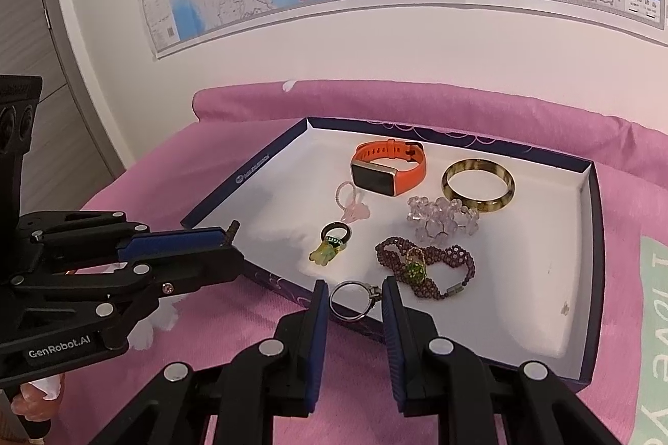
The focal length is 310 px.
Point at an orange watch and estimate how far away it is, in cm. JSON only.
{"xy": [383, 180], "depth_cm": 24.8}
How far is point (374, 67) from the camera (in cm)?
35.8
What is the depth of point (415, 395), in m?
0.065
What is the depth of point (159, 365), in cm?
16.9
